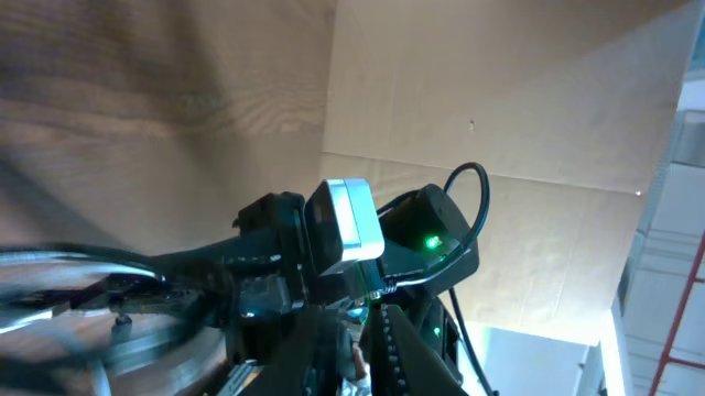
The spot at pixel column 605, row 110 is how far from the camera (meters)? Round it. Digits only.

0.79

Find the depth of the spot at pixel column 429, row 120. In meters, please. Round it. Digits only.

0.88

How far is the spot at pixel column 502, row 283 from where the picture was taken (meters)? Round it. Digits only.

0.93

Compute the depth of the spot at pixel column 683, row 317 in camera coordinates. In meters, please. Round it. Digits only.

2.37

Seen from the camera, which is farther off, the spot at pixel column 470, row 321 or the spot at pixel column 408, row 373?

spot at pixel column 470, row 321

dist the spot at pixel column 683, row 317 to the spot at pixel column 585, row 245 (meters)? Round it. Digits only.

2.32

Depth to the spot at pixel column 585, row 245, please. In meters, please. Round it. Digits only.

0.86

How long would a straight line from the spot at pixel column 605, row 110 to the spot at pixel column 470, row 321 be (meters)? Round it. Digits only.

0.62

